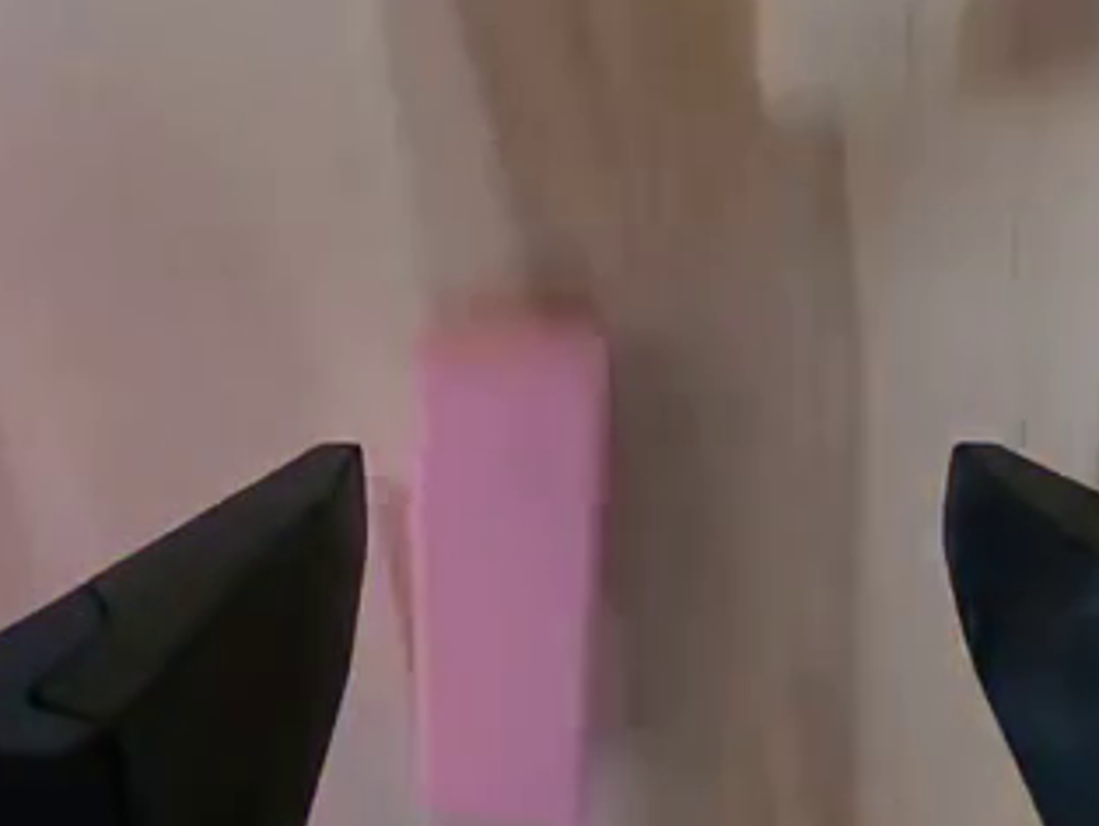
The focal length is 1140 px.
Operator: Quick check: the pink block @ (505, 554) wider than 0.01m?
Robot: Yes.
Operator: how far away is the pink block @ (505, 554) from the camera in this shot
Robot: Approximately 0.147m.
